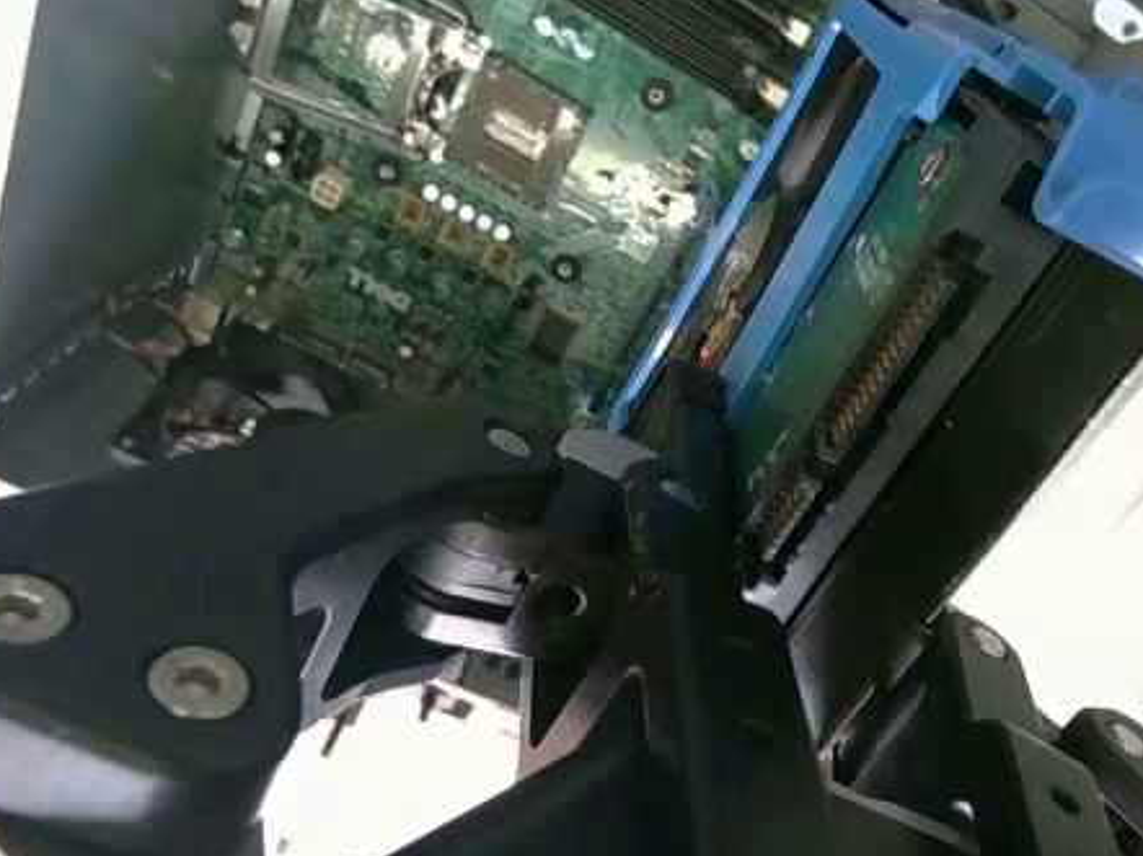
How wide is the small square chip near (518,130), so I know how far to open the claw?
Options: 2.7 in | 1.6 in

1.6 in

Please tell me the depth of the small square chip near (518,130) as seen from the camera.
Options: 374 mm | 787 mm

374 mm

